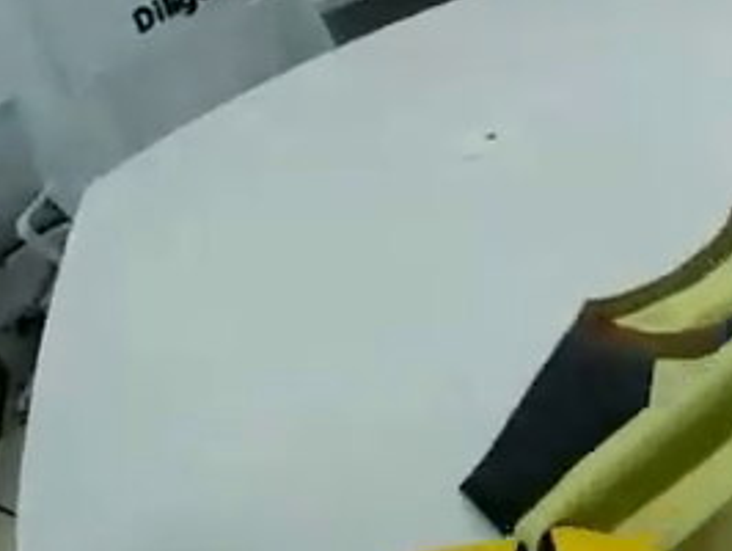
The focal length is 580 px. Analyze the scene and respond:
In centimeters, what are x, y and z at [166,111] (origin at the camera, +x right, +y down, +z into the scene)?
(-39.4, -30.2, 104.3)

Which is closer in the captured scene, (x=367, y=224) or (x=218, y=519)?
(x=218, y=519)

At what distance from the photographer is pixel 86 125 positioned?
2.201 meters

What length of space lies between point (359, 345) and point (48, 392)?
1.041 ft

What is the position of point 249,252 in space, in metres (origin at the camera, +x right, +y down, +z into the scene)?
(-0.101, -0.020, 0.496)

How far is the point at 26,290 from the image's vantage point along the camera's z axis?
5.551ft

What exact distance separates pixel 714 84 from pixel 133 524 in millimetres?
564

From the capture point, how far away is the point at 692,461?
12.1cm

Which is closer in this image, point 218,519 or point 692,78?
point 218,519

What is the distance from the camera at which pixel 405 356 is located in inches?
12.72

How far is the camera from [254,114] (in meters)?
0.851

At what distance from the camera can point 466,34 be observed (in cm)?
79.3

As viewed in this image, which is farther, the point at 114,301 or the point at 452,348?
the point at 114,301

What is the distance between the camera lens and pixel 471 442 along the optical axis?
0.853 ft

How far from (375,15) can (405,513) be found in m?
2.524

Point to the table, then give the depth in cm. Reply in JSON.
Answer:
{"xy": [342, 304], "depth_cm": 38.5}

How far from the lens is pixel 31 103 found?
2019 mm

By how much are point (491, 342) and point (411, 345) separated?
4.7cm
